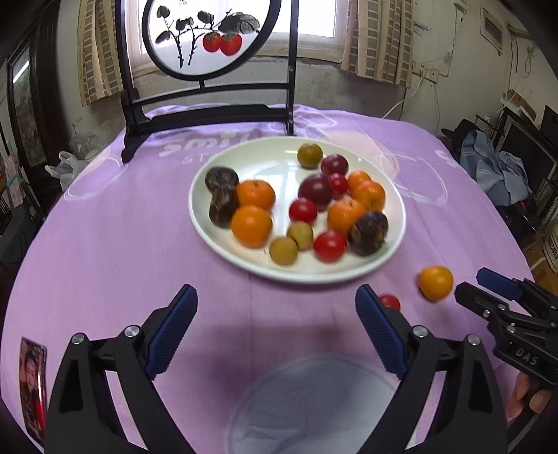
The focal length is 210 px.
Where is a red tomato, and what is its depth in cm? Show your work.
Position in the image: (330, 244)
Endpoints: (320, 260), (338, 233)
Size in the image = sqrt((338 - 320)^2 + (260 - 233)^2) = 32 px
Real size: about 3.0 cm
Depth = focal length * real size / size in the image = 210 * 3.0 / 32 = 19.7 cm
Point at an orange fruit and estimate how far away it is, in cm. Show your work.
Position in the image: (250, 224)
Endpoints: (231, 220), (270, 233)
Size in the image = sqrt((270 - 231)^2 + (233 - 220)^2) = 41 px
Real size: about 3.8 cm
Depth = focal length * real size / size in the image = 210 * 3.8 / 41 = 19.5 cm
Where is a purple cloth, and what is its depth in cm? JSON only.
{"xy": [115, 249], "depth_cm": 20.9}
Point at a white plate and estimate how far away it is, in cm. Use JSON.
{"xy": [270, 160], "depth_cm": 31.7}
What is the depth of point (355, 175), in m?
0.257
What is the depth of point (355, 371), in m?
0.141
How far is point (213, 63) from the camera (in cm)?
28.8
